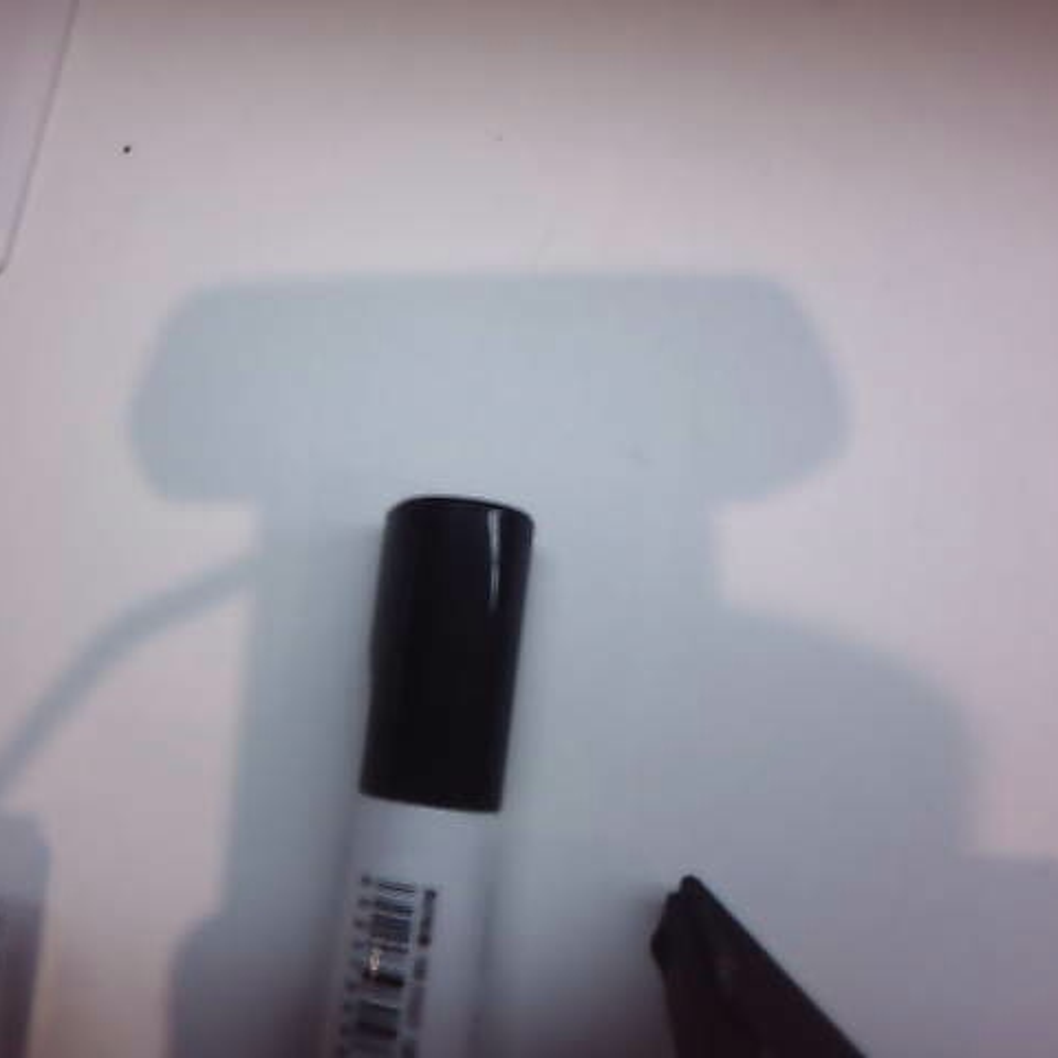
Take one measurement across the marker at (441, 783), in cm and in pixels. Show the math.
Actual span ≈ 1.4 cm
Edge pixels: (363, 774), (501, 790)
Span in pixels = sqrt((501 - 363)^2 + (790 - 774)^2) = 139 px
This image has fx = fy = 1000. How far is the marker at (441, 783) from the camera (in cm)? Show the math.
Depth = focal length * actual span / span in pixels = 1000 * 1.4 / 139 = 10.1 cm
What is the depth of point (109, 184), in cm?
13.1
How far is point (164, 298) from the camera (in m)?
0.127
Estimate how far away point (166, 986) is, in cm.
11.1
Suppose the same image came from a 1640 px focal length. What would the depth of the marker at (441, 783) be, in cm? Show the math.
Depth = focal length * actual span / span in pixels = 1640 * 1.4 / 139 = 16.5 cm
